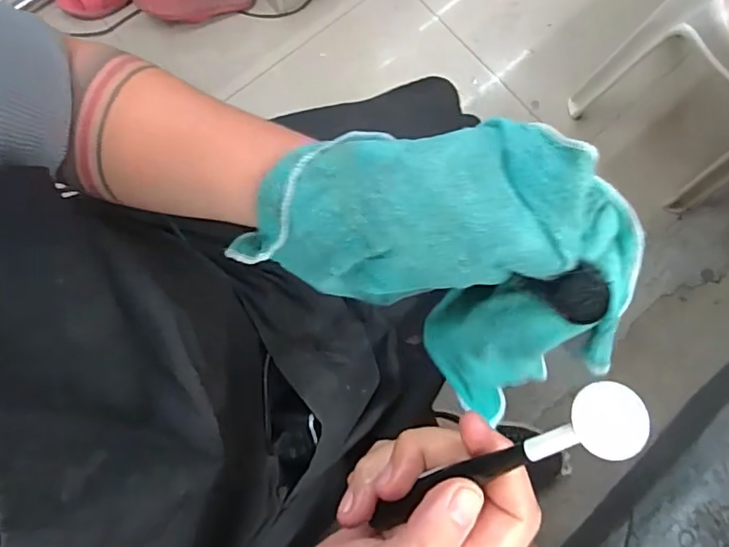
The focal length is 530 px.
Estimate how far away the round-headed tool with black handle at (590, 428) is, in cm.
22.7
